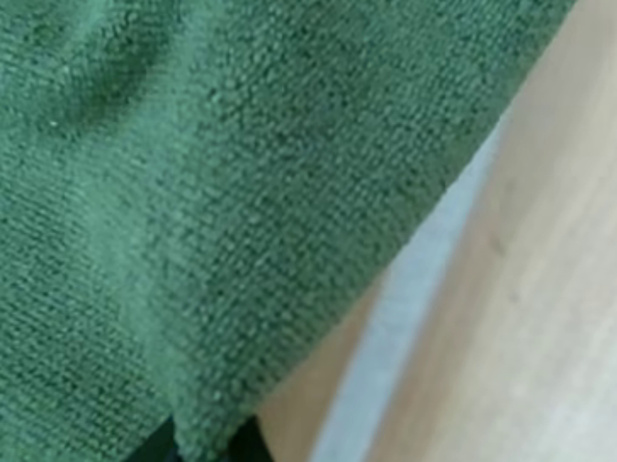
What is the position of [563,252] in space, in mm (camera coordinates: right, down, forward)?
(61, 5, 160)

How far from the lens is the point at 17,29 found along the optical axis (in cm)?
14.6

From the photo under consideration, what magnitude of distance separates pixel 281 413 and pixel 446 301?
0.049m

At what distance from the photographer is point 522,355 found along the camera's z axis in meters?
0.158

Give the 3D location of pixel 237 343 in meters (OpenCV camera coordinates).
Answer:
(-0.012, 0.019, 0.107)

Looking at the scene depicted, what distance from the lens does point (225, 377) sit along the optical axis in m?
0.107

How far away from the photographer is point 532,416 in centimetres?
15.7

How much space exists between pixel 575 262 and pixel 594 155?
0.086ft

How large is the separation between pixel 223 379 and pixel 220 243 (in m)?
0.022

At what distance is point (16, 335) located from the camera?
0.443 ft

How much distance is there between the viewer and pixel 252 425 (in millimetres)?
108

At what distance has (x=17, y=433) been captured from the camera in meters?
0.132

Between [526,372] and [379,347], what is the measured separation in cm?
3.5

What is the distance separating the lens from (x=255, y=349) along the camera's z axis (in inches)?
4.29

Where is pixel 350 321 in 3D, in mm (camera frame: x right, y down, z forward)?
(10, 22, 162)

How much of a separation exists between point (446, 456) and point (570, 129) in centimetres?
8.4

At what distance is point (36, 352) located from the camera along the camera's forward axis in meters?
0.134
